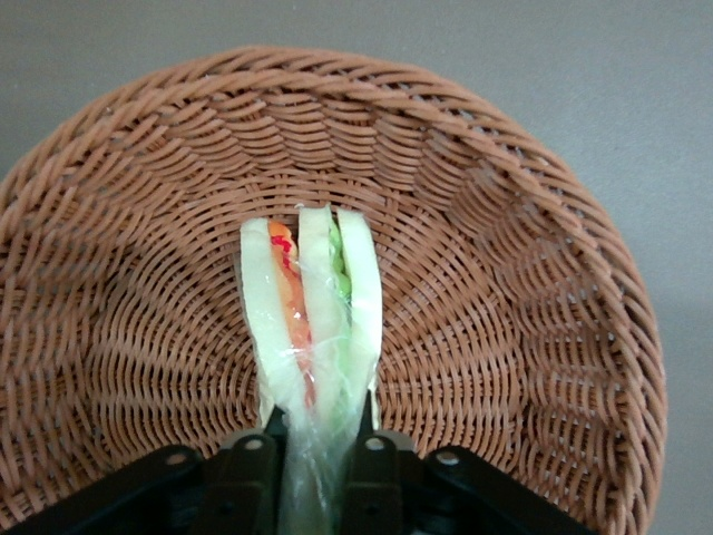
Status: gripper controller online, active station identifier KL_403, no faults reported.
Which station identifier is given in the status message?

The active station identifier is KL_403.

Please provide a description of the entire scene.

A black gripper holds a sandwich in clear plastic wrapping above a round, brown wicker basket. The sandwich has white bread with red-orange and green fillings visible between the slices. The basket rests on a plain grey surface.

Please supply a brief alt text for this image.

A black gripper holding a wrapped sandwich over a round wicker basket.

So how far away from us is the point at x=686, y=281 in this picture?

About 0.21 m.

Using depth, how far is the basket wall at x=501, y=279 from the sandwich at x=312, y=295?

Somewhere around 0.09 m.

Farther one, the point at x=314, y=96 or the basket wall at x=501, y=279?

It's the basket wall at x=501, y=279.

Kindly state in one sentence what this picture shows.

The picture shows a plastic-wrapped sandwich held by a black gripper over a woven brown basket on a grey surface.

